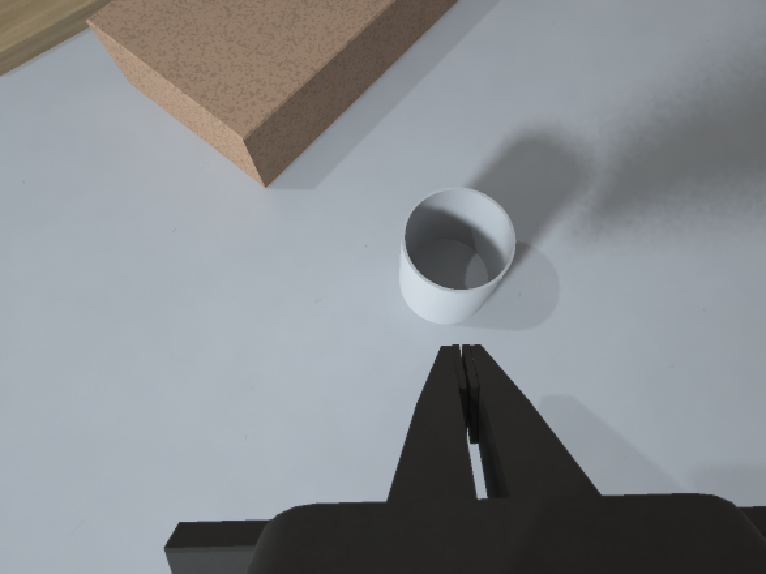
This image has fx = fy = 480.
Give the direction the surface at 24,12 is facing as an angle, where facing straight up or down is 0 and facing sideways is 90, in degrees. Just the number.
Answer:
0
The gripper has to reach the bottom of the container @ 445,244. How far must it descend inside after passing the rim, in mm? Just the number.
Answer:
44
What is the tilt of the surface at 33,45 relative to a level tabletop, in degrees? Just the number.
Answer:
90
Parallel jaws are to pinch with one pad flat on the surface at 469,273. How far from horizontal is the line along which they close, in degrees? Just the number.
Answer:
90
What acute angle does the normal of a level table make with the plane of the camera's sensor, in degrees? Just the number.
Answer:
71
